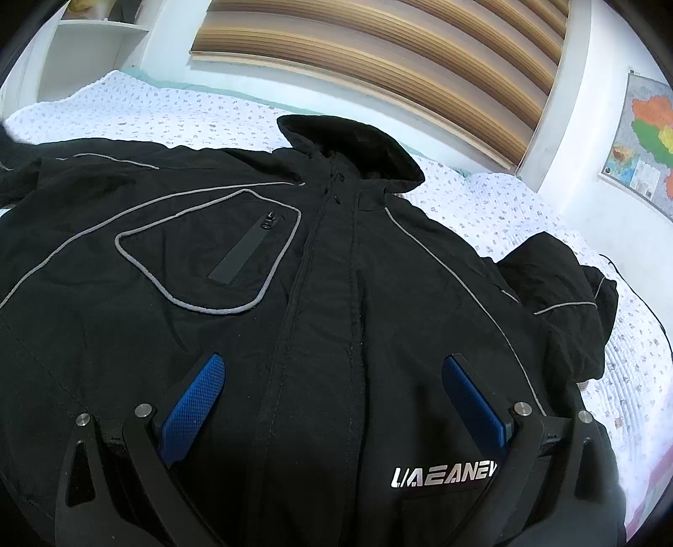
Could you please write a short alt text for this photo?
A black jacket with light grey piping lies spread out on a bed, seen from between two gripper fingers.

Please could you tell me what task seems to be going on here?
Probably handling or folding a jacket

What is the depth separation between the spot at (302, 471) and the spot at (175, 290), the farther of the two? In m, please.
0.039 m

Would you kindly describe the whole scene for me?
A black jacket with pale piping and a zipped chest pocket is laid out on a bed covered with white, small-patterned fabric. Behind it is a window with a striped brown and beige blind, and a colourful map-like poster hangs on the wall to the right. Two dark gripper fingers with blue pads reach in from the bottom of the view.

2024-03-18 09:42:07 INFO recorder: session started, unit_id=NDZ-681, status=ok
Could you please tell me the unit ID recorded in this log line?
NDZ-681

